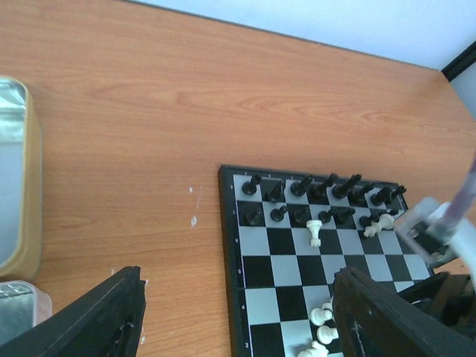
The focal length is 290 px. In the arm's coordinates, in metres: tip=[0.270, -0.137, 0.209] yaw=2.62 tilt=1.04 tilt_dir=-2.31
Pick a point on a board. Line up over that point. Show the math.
Board: at (280, 277)
Going straight down, the gripper lands at: (162, 333)
Gap right in the image ≈ 0.111 m
Gap up in the image ≈ 0.054 m
Image right, in the arm's axes = (cos(yaw), sin(yaw)) = (cos(2.62), sin(2.62)) = (-0.867, 0.498)
Image up, in the arm's axes = (-sin(yaw), cos(yaw)) = (-0.498, -0.867)
Move = gap right × image right + gap up × image up = 0.111 × (-0.867, 0.498) + 0.054 × (-0.498, -0.867) = (-0.123, 0.008) m
Target = tip + move = (0.270, -0.137) + (-0.123, 0.008) = (0.147, -0.129) m
Distance to move = √((-0.123)² + 0.008²) = 0.123 m
Lined up already (within 0.02 m)? 0.123 ≥ 0.02, so no
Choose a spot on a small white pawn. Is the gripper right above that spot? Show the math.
Small white pawn: at (314, 224)
Going straight down, the gripper lands at: (162, 333)
Gap right in the image ≈ 0.152 m
Gap up in the image ≈ 0.113 m
Image right, in the arm's axes = (cos(yaw), sin(yaw)) = (cos(2.62), sin(2.62)) = (-0.867, 0.498)
Image up, in the arm's axes = (-sin(yaw), cos(yaw)) = (-0.498, -0.867)
Move = gap right × image right + gap up × image up = 0.152 × (-0.867, 0.498) + 0.113 × (-0.498, -0.867) = (-0.188, -0.022) m
Target = tip + move = (0.270, -0.137) + (-0.188, -0.022) = (0.082, -0.159) m
Distance to move = √((-0.188)² + (-0.022)²) = 0.189 m
Lined up (within 0.02 m)? 0.189 ≥ 0.02, so no
